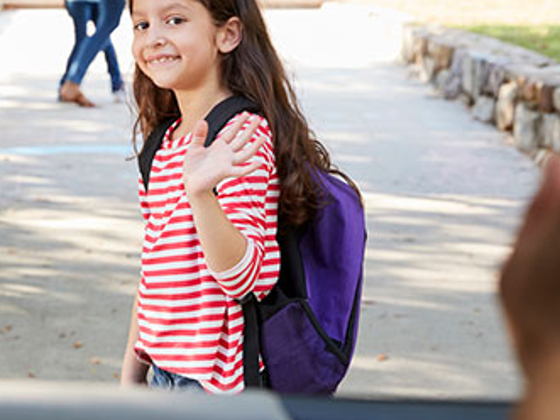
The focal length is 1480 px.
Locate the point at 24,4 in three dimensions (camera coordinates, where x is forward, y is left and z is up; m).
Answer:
(22.50, 3.92, 3.16)

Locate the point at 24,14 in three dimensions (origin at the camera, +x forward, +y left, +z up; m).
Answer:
(21.11, 3.68, 2.81)

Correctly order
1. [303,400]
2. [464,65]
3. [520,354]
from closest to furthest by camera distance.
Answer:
[520,354], [303,400], [464,65]

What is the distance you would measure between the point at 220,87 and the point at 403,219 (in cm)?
437

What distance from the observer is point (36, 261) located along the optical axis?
6.55 m

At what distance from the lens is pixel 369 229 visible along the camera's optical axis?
7169 millimetres

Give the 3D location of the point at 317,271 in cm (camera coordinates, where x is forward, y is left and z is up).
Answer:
(294, -7, -12)

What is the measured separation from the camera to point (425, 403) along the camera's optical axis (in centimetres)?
168

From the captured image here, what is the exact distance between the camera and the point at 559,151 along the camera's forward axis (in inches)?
339

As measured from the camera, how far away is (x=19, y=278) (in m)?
6.30

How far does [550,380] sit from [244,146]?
66.4 inches

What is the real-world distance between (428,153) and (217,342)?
22.1 feet

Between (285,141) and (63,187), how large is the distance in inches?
207

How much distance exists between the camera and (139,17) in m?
3.23

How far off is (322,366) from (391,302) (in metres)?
3.22

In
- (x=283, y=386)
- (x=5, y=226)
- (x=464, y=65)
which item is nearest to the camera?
(x=283, y=386)

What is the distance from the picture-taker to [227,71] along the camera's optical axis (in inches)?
126

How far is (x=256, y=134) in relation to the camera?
287cm

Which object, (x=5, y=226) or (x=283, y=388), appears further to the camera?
(x=5, y=226)

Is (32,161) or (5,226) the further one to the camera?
(32,161)

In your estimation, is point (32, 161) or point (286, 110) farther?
point (32, 161)

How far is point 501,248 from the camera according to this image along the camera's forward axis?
6.85 m

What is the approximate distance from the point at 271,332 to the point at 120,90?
936 cm
